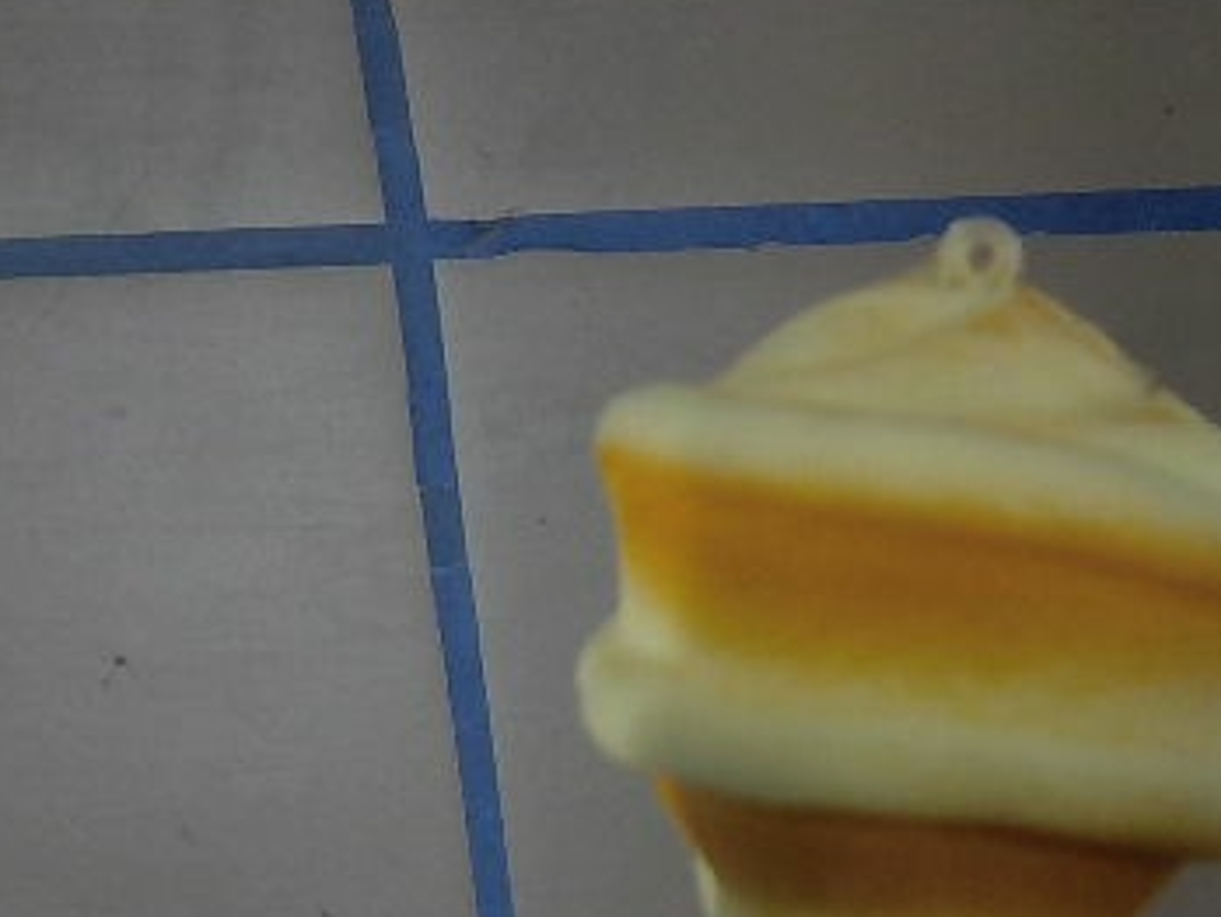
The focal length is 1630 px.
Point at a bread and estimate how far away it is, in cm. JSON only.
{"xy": [953, 659], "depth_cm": 10.8}
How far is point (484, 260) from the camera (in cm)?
38.7
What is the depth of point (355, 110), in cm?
37.9
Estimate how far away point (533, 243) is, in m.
0.384
